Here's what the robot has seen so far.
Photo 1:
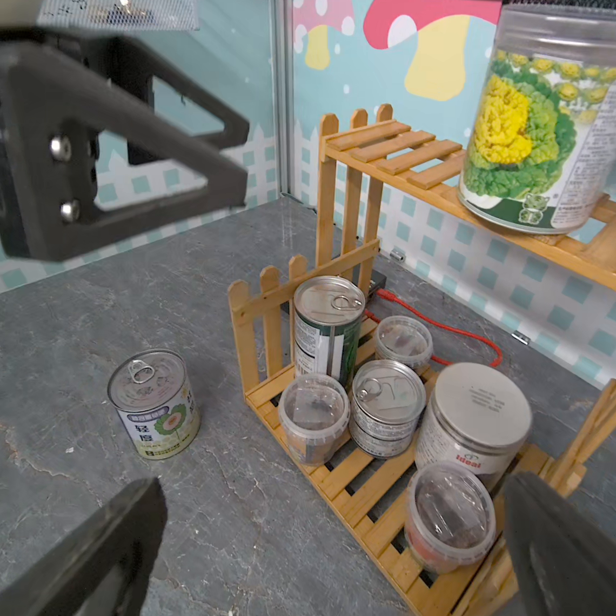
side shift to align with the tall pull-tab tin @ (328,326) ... 7 mm left.
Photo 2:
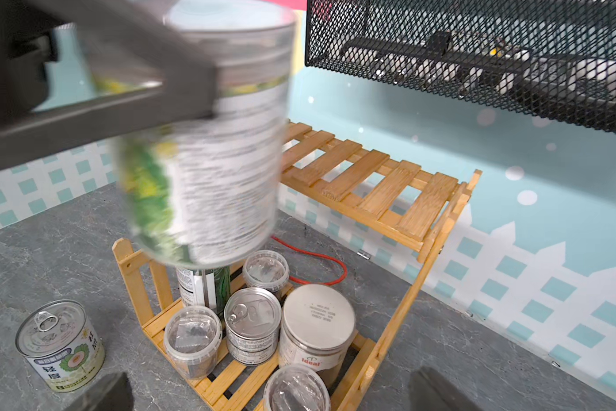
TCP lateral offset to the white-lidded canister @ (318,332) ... 53 mm right.
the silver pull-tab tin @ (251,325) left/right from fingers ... 25 mm left.
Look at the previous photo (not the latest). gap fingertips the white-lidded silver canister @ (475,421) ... 253 mm.
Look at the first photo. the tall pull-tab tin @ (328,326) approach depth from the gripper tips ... 249 mm.
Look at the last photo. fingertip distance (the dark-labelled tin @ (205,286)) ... 308 mm.
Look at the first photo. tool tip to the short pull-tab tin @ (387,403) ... 285 mm.
